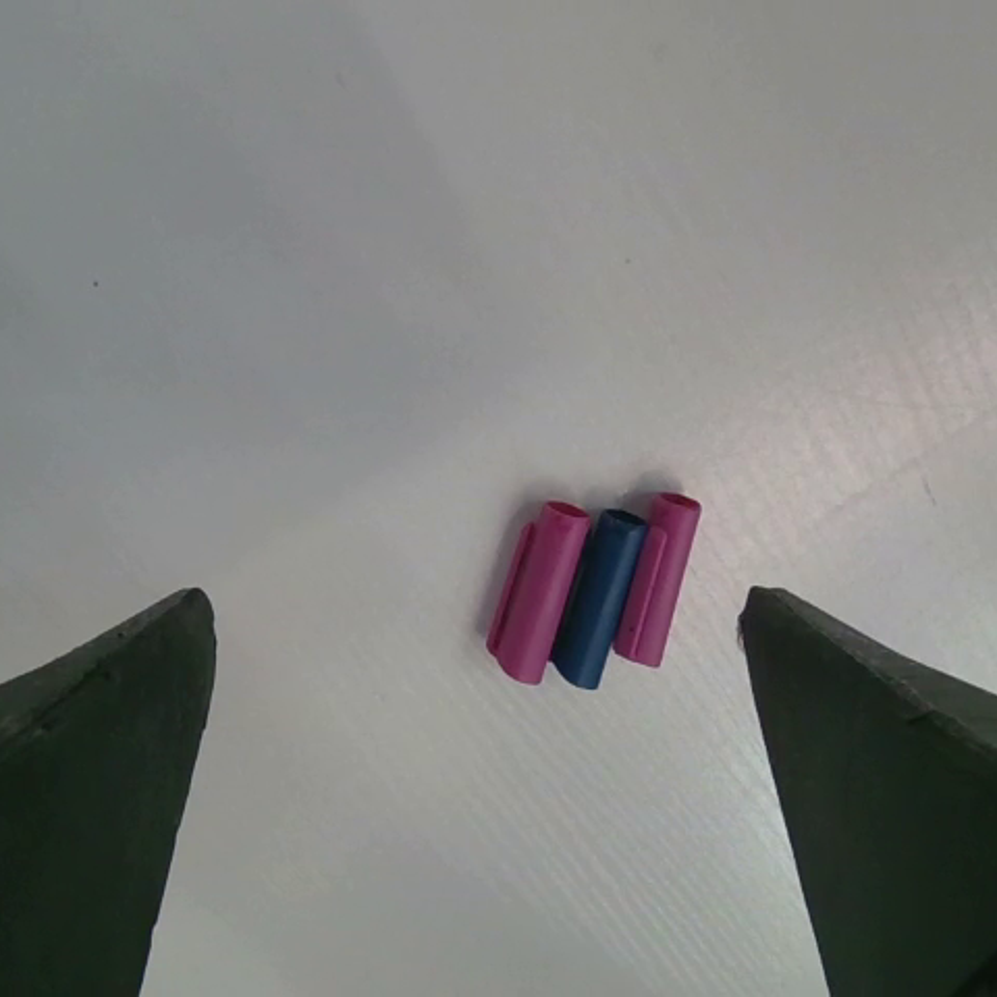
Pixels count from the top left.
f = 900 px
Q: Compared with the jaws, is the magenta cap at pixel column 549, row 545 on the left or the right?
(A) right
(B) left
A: (A)
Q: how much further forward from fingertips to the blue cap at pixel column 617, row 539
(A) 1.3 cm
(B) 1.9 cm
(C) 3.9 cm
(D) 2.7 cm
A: (C)
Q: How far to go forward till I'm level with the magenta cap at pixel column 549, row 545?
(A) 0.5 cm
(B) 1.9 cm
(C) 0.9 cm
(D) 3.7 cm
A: (D)
